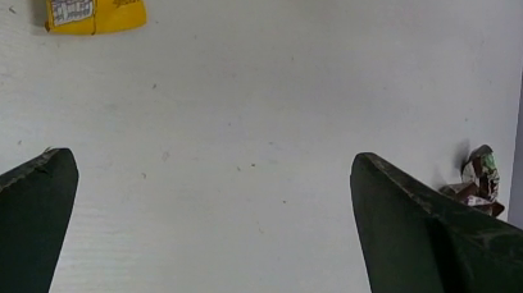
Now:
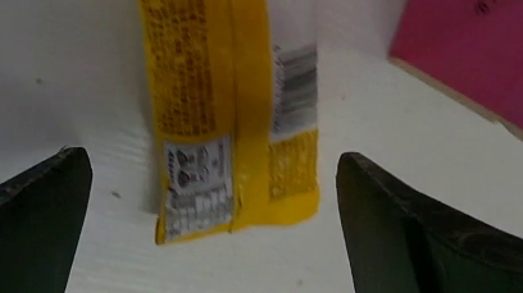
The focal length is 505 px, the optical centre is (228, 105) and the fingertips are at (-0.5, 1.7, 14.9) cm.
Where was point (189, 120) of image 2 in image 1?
out of view
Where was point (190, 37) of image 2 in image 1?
out of view
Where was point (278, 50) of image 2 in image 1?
out of view
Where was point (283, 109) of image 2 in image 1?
out of view
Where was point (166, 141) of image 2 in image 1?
out of view
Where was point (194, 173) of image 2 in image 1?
out of view
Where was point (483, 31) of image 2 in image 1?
out of view
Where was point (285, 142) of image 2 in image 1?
out of view
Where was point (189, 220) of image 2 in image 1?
[67, 5]
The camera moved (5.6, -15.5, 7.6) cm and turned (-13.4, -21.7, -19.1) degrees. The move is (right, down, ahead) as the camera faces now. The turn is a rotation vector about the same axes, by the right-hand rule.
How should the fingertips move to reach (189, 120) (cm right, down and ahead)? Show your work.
In image 1: out of view, so can't triangulate
Estimated depth ≈ 14.5 cm
Right of the camera = (x - centre x) * depth / focal length = (189 - 228) * 14.5 / 505 = -1.1 cm
Down from the camera = (y - centre y) * depth / focal length = (120 - 105) * 14.5 / 505 = 0.4 cm
From the fingertips = (right, down, depth) - fingertips = (-1.1, 0.4, 14.5) - (-0.5, 1.7, 14.9) = (-0.6, -1.3, -0.4) cm
Between the fingers? maybe
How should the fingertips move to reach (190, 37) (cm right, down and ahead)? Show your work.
In image 1: out of view, so can't triangulate
Estimated depth ≈ 13.4 cm
Right of the camera = (x - centre x) * depth / focal length = (190 - 228) * 13.4 / 505 = -1.0 cm
Down from the camera = (y - centre y) * depth / focal length = (37 - 105) * 13.4 / 505 = -1.8 cm
From the fingertips = (right, down, depth) - fingertips = (-1.0, -1.8, 13.4) - (-0.5, 1.7, 14.9) = (-0.5, -3.5, -1.5) cm
Between the fingers? no
